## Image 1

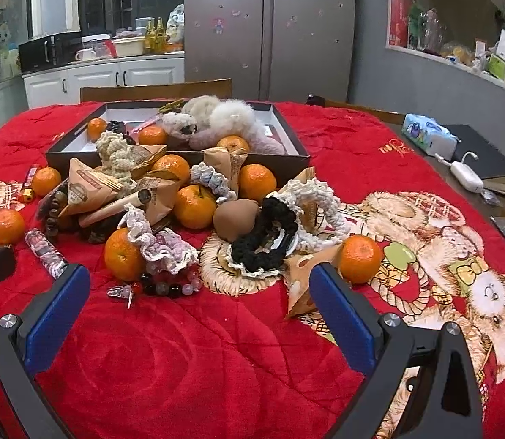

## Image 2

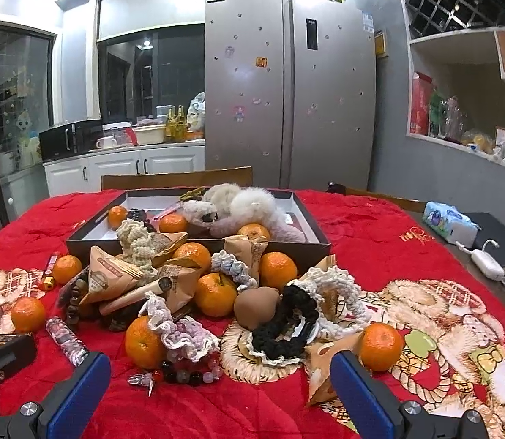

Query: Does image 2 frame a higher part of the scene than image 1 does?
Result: yes
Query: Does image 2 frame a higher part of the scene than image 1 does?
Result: yes
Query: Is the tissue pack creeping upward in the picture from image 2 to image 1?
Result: yes
